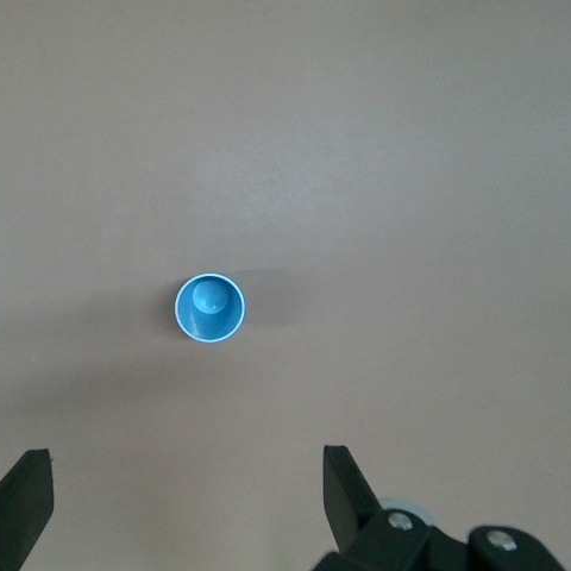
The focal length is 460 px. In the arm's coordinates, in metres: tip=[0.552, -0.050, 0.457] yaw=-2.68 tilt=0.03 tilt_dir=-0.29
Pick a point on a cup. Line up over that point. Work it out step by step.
Cup: at (208, 302)
Going straight down, the gripper lands at: (213, 300)
Gap right in the picture ≈ -0.006 m
Gap up in the picture ≈ -0.004 m
Picture right, in the arm's axes = (cos(yaw), sin(yaw)) = (cos(-2.68), sin(-2.68)) = (-0.895, -0.445)
Picture up, in the arm's axes = (-sin(yaw), cos(yaw)) = (0.445, -0.895)
Move = gap right * picture right + gap up * picture up = -0.006 * (-0.895, -0.445) + (-0.004) * (0.445, -0.895) = (0.004, 0.006) m
New position = tip + move = (0.552, -0.050) + (0.004, 0.006) = (0.556, -0.044) m
Distance to move = sqrt(0.004^2 + 0.006^2) = 0.007 m
Already lined up (within 0.02 m)? 0.007 < 0.02, so yes
